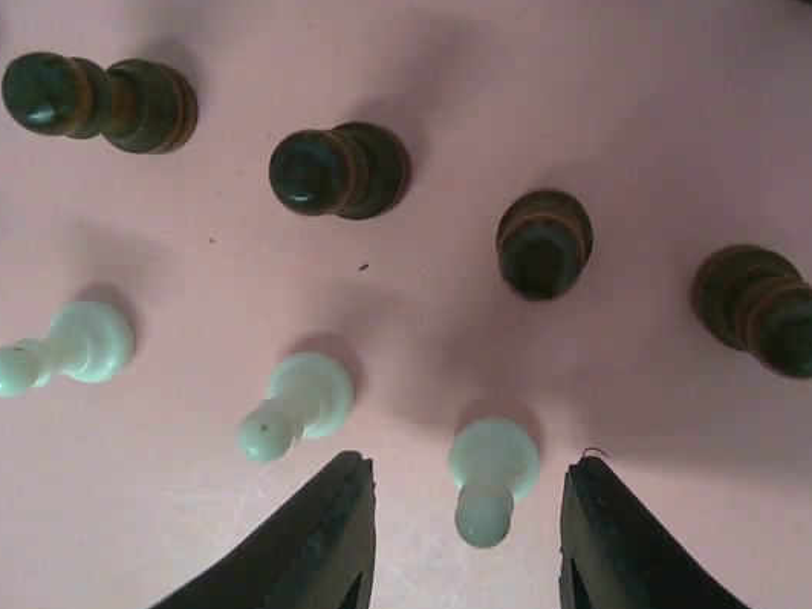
The camera is separated from the white pawn at <494, 461> by 9.8 centimetres.
The estimated width of the small cream pawn at <311, 390> is 1.3 centimetres.
Measured from the camera, the small cream pawn at <311, 390> is 10.2 centimetres away.
The direct distance between the small cream pawn at <311, 390> and the white pawn at <494, 461> works out to 3.3 centimetres.
